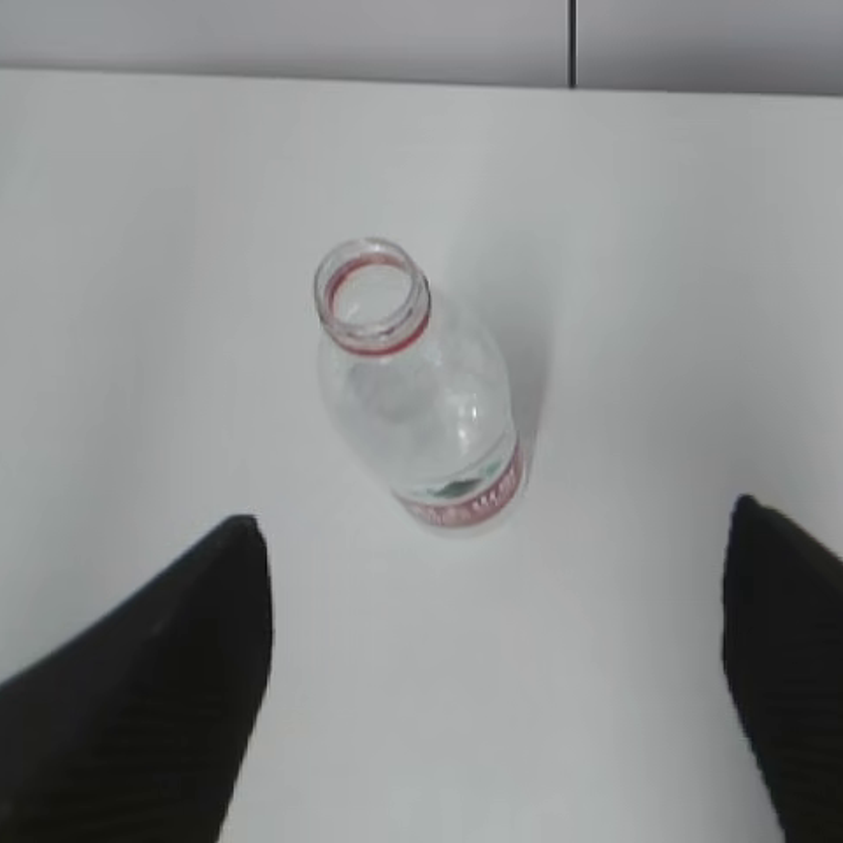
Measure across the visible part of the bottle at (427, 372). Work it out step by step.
True size ≈ 6.4 cm
Edge pixels: (342, 436), (486, 329)
Size in the image = sqrt((486 - 342)^2 + (436 - 329)^2) = 179 px
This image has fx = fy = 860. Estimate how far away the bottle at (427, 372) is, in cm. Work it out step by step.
Distance from the camera = focal length * true size / size in the image = 860 * 6.4 / 179 = 30.7 cm
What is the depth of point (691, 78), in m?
0.531
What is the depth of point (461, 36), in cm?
51.2
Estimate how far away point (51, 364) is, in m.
0.483
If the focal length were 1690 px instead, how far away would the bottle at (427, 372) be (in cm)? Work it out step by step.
Distance from the camera = focal length * true size / size in the image = 1690 * 6.4 / 179 = 60.4 cm
